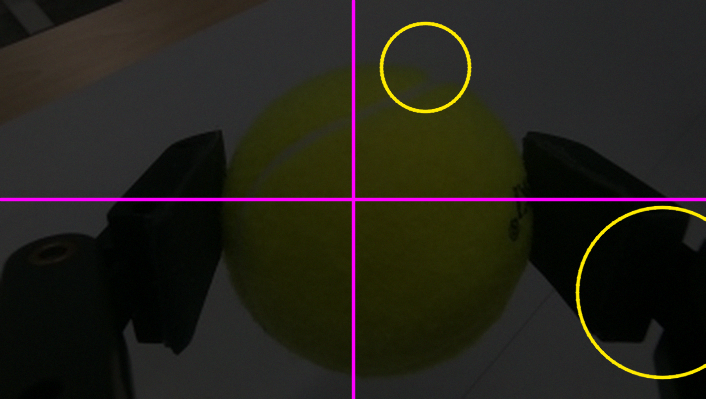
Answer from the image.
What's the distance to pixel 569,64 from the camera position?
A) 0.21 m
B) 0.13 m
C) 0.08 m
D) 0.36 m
D
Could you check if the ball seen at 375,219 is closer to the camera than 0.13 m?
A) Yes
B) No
A
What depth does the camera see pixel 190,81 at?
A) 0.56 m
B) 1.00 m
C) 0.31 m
C
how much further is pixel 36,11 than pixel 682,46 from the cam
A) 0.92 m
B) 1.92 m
A
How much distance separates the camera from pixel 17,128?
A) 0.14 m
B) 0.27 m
B
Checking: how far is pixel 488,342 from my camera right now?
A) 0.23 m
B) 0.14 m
A
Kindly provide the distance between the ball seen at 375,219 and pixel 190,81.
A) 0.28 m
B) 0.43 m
A
